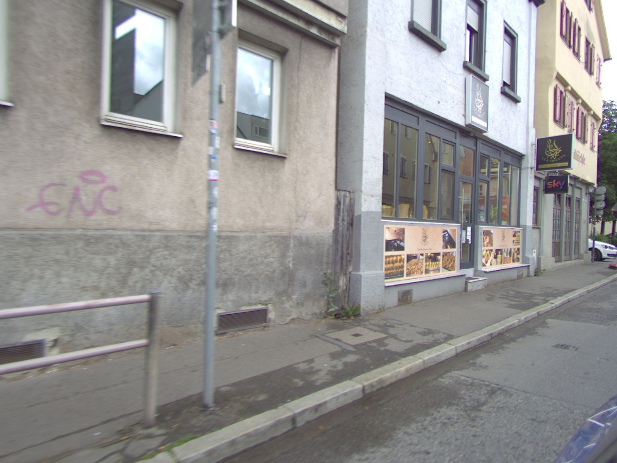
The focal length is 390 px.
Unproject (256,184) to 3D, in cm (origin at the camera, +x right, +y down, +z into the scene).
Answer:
(-68, -58, 497)

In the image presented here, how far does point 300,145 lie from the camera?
545cm

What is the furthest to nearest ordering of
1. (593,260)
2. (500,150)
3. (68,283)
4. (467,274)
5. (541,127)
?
(593,260)
(541,127)
(500,150)
(467,274)
(68,283)

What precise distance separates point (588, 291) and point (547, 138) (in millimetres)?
4539

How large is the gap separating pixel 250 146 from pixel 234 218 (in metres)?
0.99

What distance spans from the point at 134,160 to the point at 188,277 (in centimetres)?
136

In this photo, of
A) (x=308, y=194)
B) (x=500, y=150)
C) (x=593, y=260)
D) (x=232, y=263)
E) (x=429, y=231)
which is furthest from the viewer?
(x=593, y=260)

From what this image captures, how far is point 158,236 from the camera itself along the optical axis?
13.4 ft

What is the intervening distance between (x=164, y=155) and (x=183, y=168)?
0.87 feet

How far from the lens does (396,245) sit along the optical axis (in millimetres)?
7160

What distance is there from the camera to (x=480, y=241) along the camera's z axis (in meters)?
9.84

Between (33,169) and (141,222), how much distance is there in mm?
1052

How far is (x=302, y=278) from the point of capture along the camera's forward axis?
551 centimetres

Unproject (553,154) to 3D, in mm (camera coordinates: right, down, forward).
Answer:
(7208, -2207, 11763)

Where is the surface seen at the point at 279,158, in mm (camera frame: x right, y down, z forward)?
(-396, -953, 5216)

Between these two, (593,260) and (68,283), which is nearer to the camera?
(68,283)

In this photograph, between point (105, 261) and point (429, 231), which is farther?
point (429, 231)

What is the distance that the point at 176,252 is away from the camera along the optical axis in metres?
4.22

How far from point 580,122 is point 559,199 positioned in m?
3.40

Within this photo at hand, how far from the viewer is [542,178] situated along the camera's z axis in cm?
1320

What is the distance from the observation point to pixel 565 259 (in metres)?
15.2

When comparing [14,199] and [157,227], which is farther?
[157,227]

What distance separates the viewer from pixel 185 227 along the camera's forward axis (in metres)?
4.33
